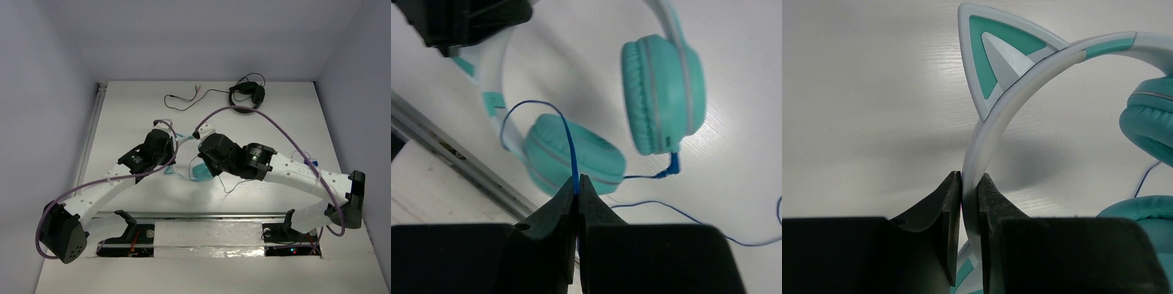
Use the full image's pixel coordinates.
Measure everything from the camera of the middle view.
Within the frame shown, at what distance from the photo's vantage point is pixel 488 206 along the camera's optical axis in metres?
0.35

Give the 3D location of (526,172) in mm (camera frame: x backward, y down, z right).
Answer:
(-350, 35, -88)

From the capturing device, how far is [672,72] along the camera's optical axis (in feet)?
0.54

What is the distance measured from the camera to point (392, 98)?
0.33 metres

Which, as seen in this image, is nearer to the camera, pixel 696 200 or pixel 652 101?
pixel 652 101

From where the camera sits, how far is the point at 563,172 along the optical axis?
0.613ft

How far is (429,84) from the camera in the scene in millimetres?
333

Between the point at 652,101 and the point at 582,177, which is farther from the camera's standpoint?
the point at 652,101

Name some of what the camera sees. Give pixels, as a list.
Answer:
- thin blue cable [572,153]

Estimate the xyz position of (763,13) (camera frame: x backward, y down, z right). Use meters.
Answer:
(-0.334, -0.188, 0.245)

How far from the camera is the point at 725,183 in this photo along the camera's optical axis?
35.9 cm

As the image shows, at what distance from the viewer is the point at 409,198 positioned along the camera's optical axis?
34.8cm

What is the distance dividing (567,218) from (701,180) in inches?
12.85

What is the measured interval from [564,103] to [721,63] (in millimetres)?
230

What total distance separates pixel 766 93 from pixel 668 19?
0.27 m

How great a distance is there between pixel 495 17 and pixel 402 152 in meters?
0.27

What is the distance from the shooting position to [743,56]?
340mm

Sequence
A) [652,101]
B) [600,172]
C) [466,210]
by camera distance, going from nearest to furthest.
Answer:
[652,101], [600,172], [466,210]
